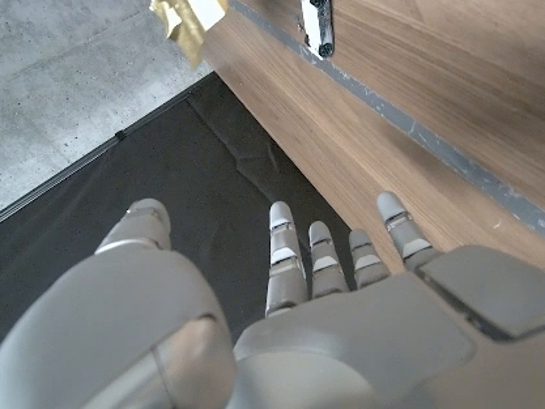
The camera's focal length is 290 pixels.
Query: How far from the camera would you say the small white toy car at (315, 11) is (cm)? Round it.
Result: 27
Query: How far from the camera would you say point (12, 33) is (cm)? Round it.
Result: 74
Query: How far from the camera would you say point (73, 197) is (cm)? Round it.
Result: 80
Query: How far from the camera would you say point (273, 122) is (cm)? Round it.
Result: 61
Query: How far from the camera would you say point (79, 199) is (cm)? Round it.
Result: 79
